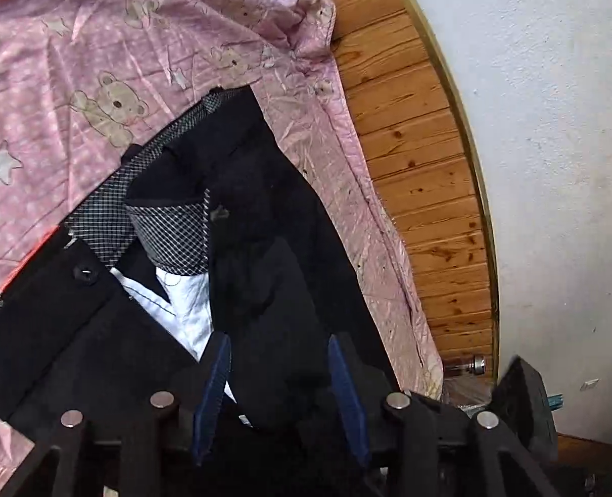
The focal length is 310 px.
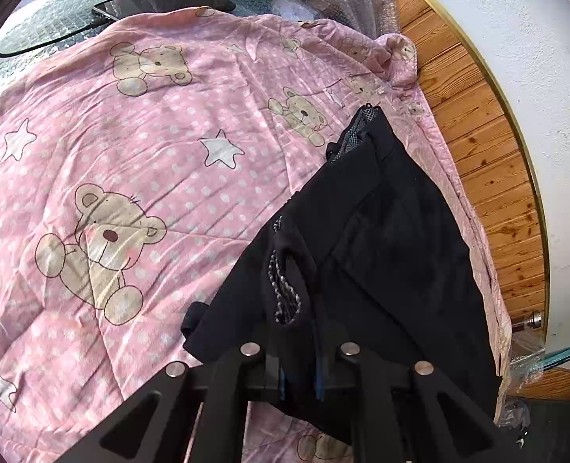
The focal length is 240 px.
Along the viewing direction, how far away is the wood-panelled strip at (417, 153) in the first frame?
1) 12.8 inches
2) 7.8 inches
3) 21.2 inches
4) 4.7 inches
3)
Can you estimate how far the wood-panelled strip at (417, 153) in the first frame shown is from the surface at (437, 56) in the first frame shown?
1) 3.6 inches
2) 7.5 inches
2)
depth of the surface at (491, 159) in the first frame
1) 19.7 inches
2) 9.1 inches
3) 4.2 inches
1)
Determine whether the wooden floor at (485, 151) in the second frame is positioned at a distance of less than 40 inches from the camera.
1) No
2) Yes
2)
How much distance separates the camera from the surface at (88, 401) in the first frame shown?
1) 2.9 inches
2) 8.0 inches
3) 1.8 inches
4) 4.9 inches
4)
